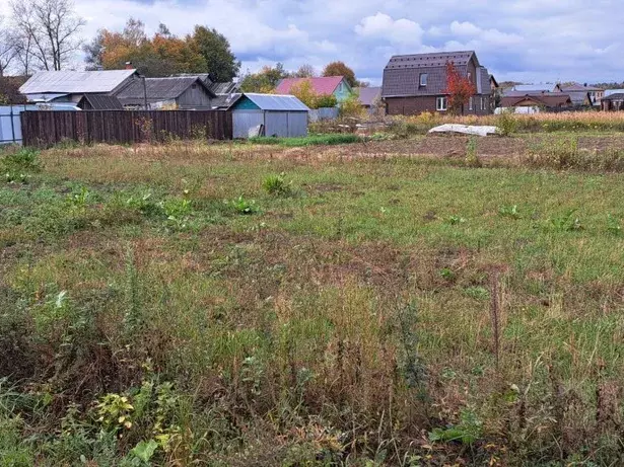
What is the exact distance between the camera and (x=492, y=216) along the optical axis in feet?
29.6

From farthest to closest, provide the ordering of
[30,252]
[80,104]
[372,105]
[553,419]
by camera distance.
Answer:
[372,105] → [80,104] → [30,252] → [553,419]

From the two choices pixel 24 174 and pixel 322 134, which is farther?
pixel 322 134

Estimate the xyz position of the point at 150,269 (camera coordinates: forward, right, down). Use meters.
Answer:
(5.74, -1.37, 0.31)

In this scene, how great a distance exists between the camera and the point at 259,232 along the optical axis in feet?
26.4

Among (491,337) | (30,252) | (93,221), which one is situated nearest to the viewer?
(491,337)

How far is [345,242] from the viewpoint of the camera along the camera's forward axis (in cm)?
744

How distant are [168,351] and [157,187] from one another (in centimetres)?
876

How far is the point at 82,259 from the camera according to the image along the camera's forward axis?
21.5 ft

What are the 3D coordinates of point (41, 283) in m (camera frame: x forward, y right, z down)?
(5.48, -2.20, 0.40)

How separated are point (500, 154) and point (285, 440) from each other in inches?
698

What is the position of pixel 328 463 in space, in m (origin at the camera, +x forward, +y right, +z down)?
(2.85, 0.07, 0.98)

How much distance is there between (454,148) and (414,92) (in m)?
35.2

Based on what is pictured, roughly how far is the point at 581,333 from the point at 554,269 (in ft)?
6.15

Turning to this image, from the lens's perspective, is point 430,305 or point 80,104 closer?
point 430,305

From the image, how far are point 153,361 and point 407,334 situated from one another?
140cm

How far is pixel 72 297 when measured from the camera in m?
4.75

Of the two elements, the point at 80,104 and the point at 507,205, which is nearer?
the point at 507,205

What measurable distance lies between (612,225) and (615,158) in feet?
25.9

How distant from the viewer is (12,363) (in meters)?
3.98

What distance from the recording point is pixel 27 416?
3.55m

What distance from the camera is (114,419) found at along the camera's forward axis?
336 cm

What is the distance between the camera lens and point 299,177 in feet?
44.8
